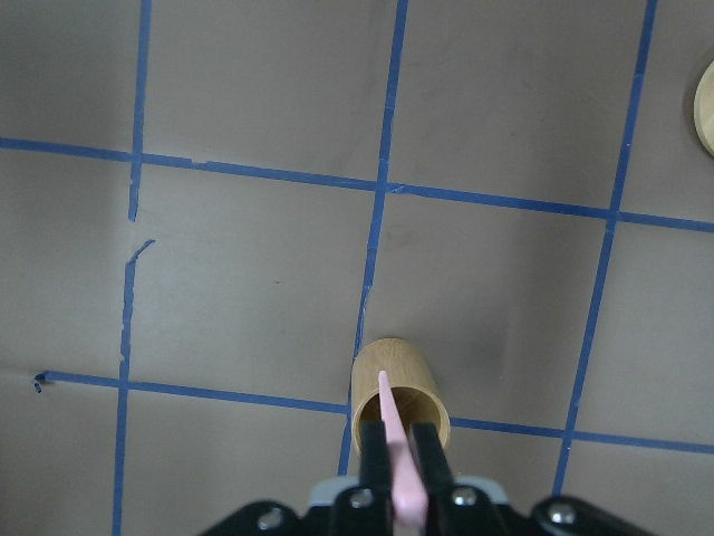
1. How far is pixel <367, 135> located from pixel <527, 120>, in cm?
It's about 15.5cm.
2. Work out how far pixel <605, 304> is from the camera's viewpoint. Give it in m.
Looks like 0.532m.
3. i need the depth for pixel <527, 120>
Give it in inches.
The camera is 19.8in from pixel <527, 120>.
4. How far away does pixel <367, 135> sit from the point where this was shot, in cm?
Looks like 50.5cm.
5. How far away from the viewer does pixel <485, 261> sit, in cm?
Roughly 52.5cm.
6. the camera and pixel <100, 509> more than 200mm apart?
yes
